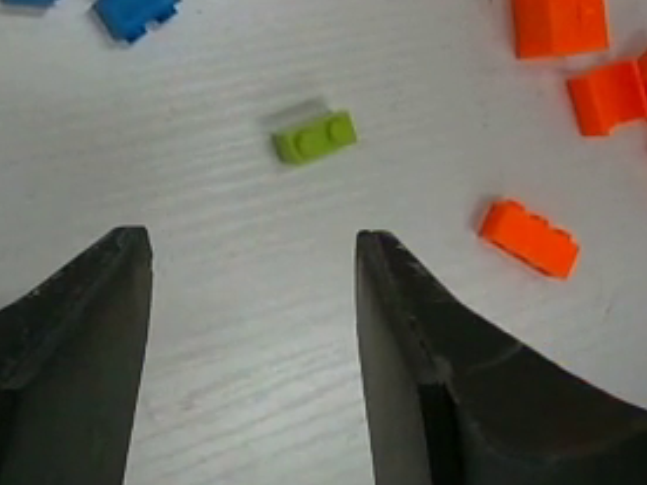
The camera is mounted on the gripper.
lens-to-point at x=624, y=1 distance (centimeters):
24.0
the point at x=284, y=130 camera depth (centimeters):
20.8
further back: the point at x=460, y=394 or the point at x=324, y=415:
point at x=324, y=415
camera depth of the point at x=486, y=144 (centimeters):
22.8
